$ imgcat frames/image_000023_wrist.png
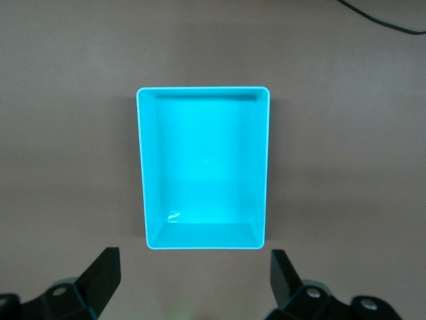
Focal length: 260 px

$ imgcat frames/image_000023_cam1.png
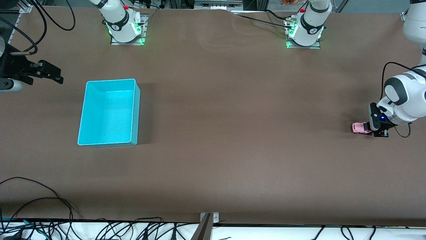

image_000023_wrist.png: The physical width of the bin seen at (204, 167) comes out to 23.6 cm.
